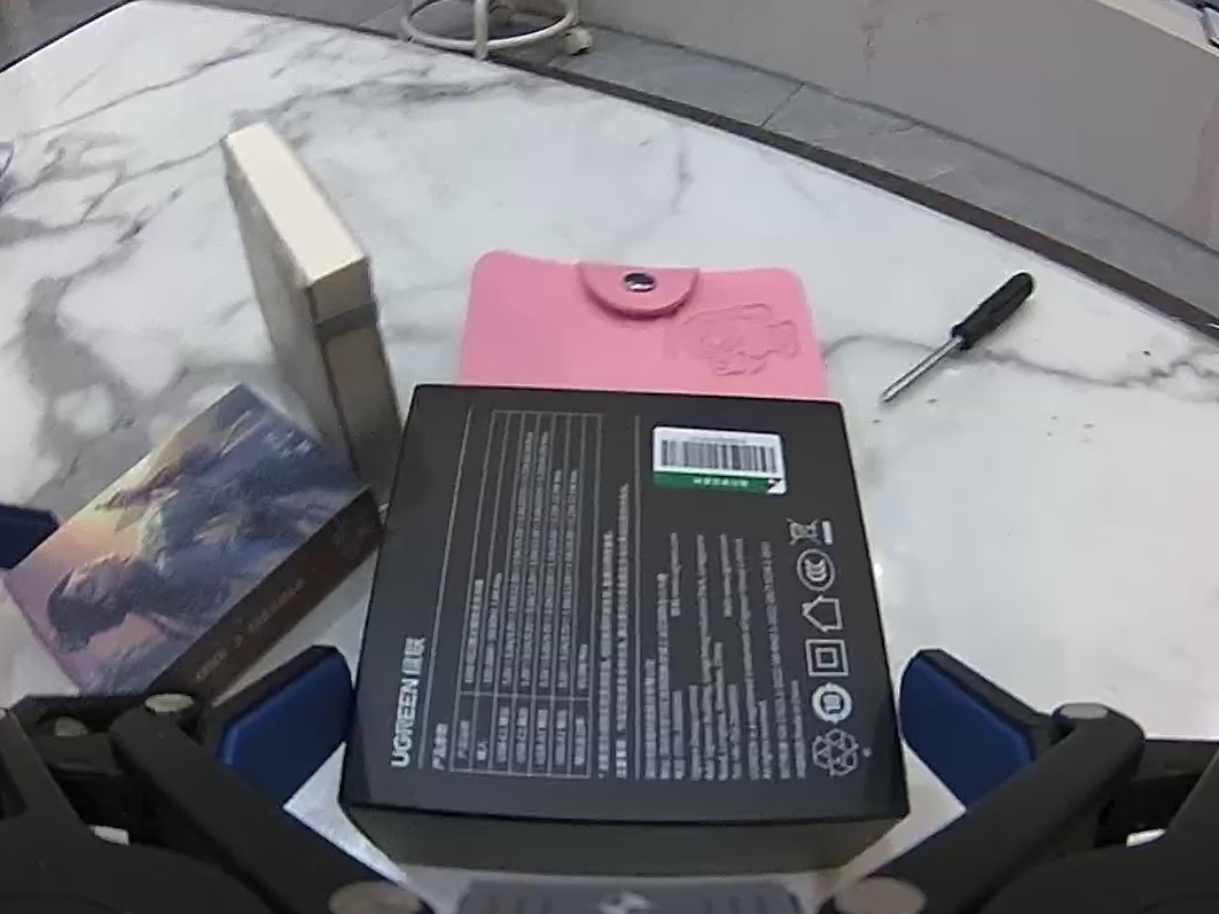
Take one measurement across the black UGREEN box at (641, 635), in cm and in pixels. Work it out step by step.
True size ≈ 9.7 cm
Edges: (365, 623), (884, 646)
Size in pixels = sqrt((884 - 365)^2 + (646 - 623)^2) = 520 px
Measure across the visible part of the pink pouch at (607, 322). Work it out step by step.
True size ≈ 10.0 cm
Edges: (465, 316), (815, 333)
Size in pixels = sqrt((815 - 465)^2 + (333 - 316)^2) = 350 px
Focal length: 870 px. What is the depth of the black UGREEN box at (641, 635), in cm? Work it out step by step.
Depth = focal length * true size / size in pixels = 870 * 9.7 / 520 = 16.2 cm
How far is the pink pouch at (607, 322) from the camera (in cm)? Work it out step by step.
Depth = focal length * true size / size in pixels = 870 * 10.0 / 350 = 24.9 cm
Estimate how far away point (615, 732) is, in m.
0.137
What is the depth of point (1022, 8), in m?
1.013
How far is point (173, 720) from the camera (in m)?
0.088
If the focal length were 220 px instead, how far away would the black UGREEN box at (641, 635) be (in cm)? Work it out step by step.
Depth = focal length * true size / size in pixels = 220 * 9.7 / 520 = 4.1 cm
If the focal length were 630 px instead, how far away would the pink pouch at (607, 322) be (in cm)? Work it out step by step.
Depth = focal length * true size / size in pixels = 630 * 10.0 / 350 = 18.0 cm
